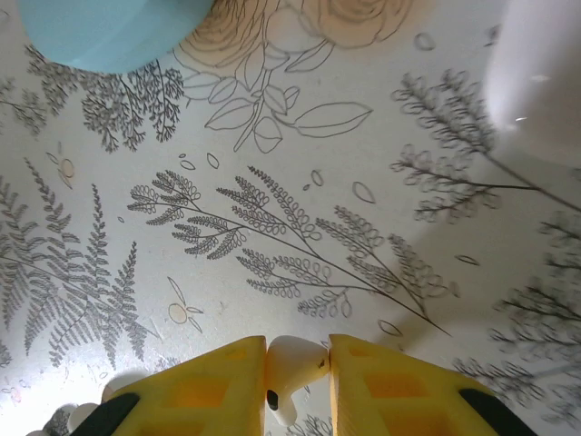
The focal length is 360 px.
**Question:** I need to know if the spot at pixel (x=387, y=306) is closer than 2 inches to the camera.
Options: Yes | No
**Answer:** No

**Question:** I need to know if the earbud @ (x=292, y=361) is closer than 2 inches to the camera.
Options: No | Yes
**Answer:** No

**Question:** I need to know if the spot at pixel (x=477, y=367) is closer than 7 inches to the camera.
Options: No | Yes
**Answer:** Yes

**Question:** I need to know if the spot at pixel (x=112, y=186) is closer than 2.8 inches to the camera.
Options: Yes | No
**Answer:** No

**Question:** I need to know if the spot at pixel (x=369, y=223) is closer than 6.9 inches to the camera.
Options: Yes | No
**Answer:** Yes

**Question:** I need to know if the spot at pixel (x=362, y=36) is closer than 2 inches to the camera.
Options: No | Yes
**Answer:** No

